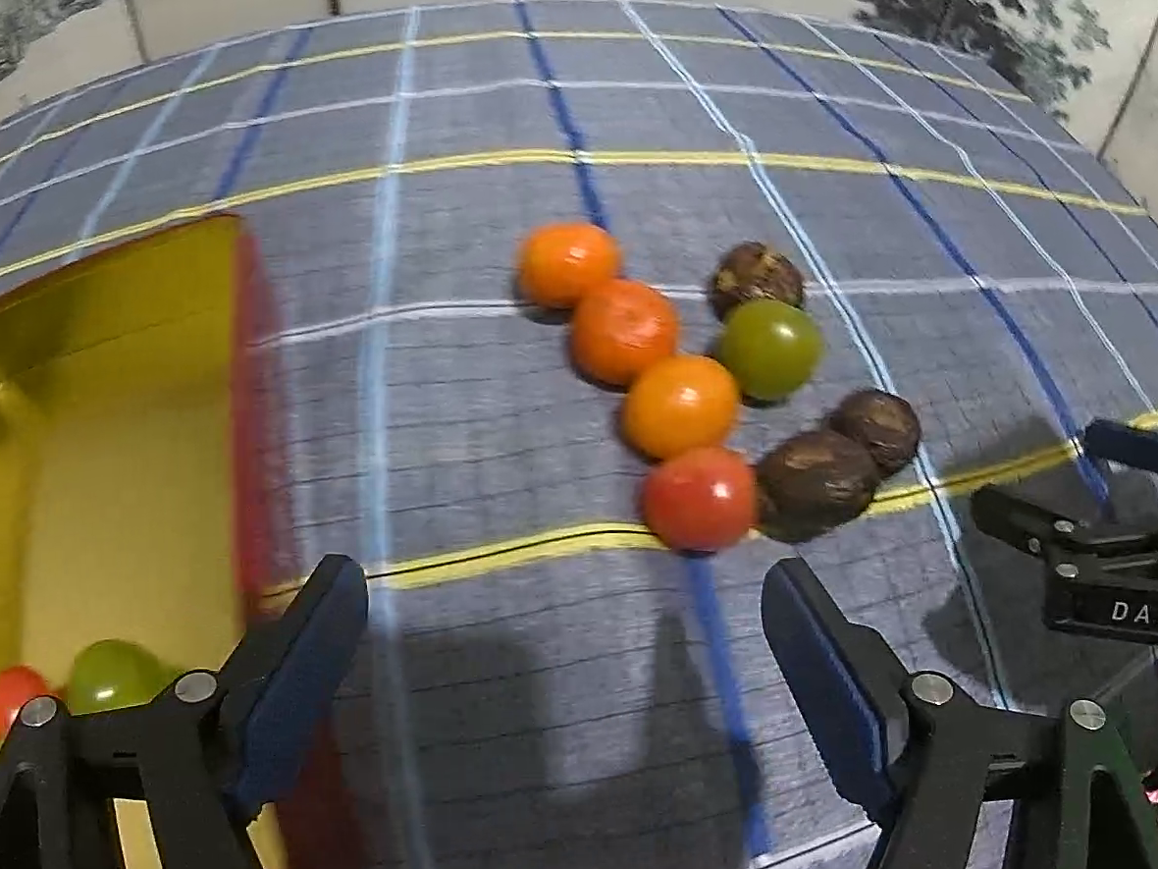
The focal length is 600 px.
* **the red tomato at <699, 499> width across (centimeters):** 4
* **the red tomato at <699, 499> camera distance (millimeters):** 167
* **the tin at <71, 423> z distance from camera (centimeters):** 20
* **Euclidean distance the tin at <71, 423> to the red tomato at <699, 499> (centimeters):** 26
